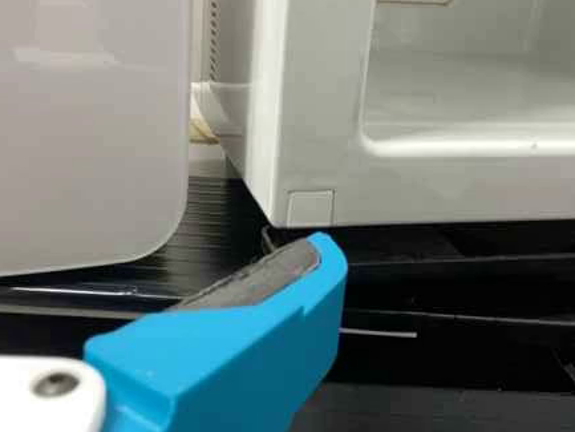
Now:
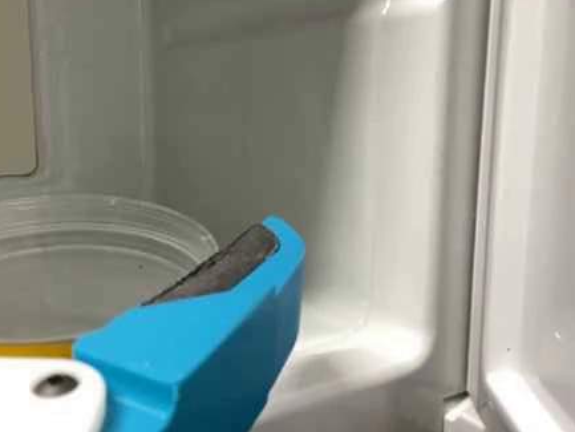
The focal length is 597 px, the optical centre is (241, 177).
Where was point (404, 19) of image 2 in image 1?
out of view
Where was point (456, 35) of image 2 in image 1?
out of view
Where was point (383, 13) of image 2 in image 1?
out of view
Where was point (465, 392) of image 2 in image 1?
out of view
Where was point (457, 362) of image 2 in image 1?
out of view
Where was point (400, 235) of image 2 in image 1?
out of view
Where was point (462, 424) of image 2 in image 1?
out of view
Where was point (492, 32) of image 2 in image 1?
out of view
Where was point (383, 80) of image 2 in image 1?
out of view
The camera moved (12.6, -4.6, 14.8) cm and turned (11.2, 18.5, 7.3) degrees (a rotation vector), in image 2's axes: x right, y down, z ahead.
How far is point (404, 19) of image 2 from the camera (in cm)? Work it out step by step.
Same point in image 1: out of view, so can't triangulate
Estimated depth ≈ 22.3 cm
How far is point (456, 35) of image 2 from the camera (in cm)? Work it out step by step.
Same point in image 1: out of view, so can't triangulate
Estimated depth ≈ 20.9 cm
